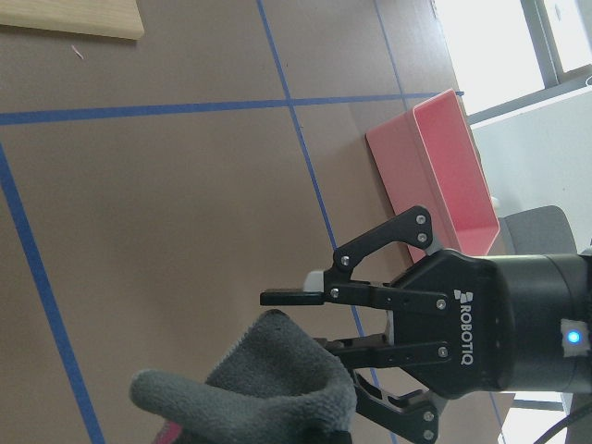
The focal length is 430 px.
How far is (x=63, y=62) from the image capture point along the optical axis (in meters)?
0.393

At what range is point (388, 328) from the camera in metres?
0.226

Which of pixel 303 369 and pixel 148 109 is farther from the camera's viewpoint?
pixel 148 109

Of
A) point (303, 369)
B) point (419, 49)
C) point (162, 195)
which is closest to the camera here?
point (303, 369)

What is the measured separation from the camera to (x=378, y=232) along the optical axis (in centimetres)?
23.1

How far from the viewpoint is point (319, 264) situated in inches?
24.20

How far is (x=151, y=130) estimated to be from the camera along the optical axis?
17.71 inches

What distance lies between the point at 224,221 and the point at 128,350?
0.175 m

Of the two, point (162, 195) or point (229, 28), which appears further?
point (229, 28)

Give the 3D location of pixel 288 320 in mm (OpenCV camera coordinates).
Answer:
(-5, 53, 236)

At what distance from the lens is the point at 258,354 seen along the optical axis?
22.2 centimetres

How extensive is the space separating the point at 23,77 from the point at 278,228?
1.044ft

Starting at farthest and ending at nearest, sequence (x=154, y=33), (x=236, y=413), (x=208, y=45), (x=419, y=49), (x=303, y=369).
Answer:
(x=419, y=49) → (x=208, y=45) → (x=154, y=33) → (x=303, y=369) → (x=236, y=413)

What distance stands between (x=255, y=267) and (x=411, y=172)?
14.30 inches

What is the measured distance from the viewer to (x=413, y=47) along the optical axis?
102.0 centimetres

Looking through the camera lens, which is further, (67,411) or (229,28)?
(229,28)

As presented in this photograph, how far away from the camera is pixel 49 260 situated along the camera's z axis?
35.5cm

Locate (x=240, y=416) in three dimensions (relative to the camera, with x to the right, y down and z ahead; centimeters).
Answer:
(-2.0, 7.0, 15.6)

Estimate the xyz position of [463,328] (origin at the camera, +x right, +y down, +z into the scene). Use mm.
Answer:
(86, 53, 220)

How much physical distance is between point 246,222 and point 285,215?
7.3 centimetres

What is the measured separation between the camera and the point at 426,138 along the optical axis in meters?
0.943

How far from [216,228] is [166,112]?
138 mm

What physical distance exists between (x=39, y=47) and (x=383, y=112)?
617mm
